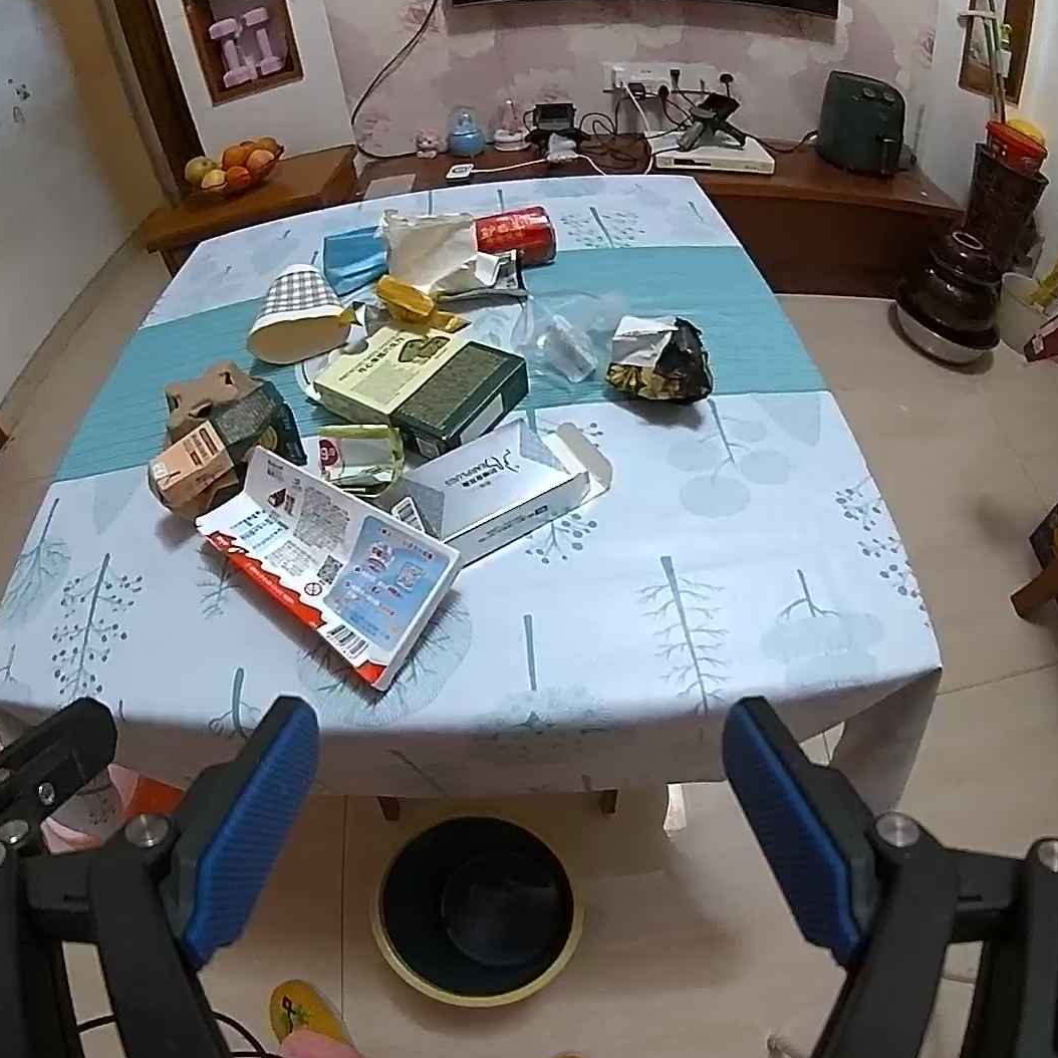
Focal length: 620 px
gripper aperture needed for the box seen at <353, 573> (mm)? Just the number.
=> 75
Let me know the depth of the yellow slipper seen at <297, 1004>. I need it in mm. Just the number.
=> 679
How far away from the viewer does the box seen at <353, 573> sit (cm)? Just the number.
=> 33.6
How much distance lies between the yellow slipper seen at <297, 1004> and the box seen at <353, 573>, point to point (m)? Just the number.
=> 0.794
